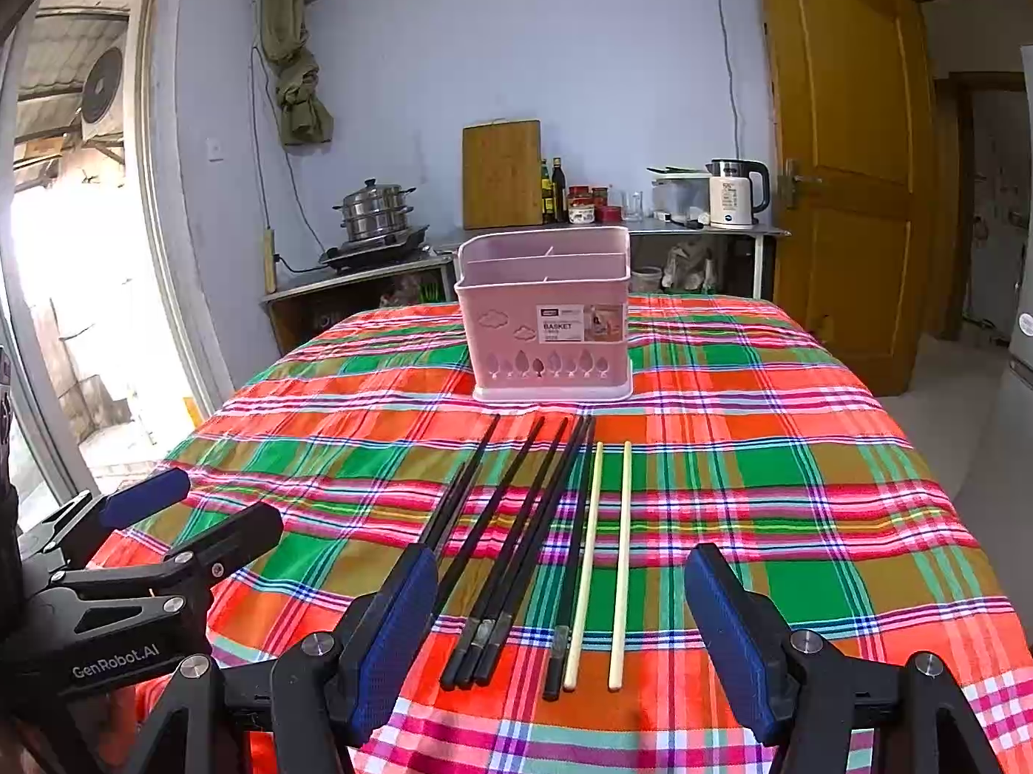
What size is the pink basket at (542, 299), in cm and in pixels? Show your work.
Physical size ≈ 13.9 cm
Edges: (463, 317), (626, 313)
Size in the image = √((626 - 463)² + (317 - 313)²) = 163 px
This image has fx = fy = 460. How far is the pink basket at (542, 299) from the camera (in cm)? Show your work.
Depth = focal length × physical size / size in the image = 460 × 13.9 / 163 = 39.2 cm
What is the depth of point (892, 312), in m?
1.517
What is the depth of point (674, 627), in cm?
20.0
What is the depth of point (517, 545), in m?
0.259
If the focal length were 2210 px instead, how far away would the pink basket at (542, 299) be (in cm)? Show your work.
Depth = focal length × physical size / size in the image = 2210 × 13.9 / 163 = 188.5 cm
